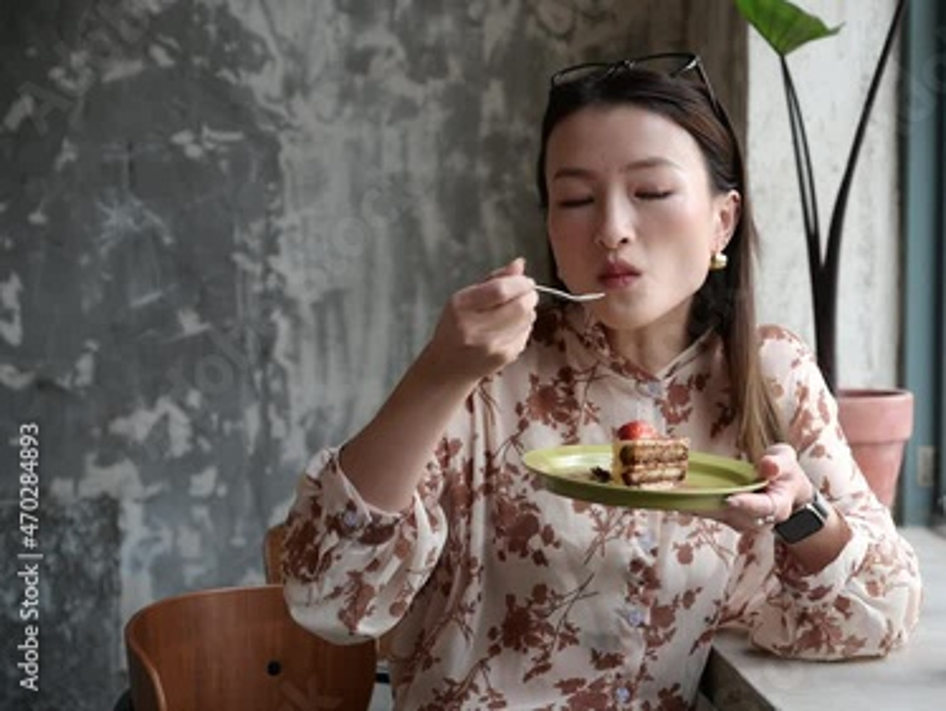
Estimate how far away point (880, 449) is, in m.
2.303
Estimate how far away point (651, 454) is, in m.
1.395
